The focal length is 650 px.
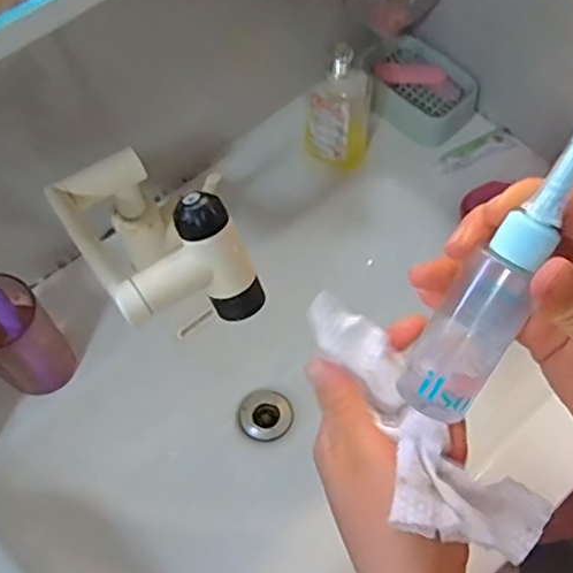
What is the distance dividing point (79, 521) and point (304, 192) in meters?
0.419

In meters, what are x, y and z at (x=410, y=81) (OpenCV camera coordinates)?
(0.146, -0.232, 0.792)

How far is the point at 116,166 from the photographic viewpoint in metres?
0.558

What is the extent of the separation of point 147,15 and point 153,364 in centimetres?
34.3

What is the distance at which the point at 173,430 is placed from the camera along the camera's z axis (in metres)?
0.717

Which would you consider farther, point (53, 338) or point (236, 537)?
point (236, 537)

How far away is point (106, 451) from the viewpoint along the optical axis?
0.682 metres

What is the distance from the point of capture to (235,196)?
2.385 feet

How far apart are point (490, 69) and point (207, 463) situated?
0.536 meters

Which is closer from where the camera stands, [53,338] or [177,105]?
[53,338]

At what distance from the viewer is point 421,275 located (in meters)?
0.274

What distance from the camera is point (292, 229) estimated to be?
74.2cm

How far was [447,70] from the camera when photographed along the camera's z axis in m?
0.785

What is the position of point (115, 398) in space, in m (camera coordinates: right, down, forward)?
(-0.181, 0.122, 0.703)

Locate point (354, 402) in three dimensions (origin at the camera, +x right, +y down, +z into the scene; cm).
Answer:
(3.3, 5.5, 30.3)

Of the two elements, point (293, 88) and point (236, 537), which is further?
point (293, 88)

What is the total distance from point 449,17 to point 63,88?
0.398 metres

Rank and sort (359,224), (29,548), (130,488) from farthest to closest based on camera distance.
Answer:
(359,224), (130,488), (29,548)

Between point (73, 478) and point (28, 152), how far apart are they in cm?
31.3

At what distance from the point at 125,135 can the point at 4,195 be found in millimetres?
138

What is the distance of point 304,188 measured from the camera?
0.751 metres

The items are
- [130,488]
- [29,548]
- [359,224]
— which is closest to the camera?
[29,548]

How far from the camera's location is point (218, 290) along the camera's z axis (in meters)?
0.434
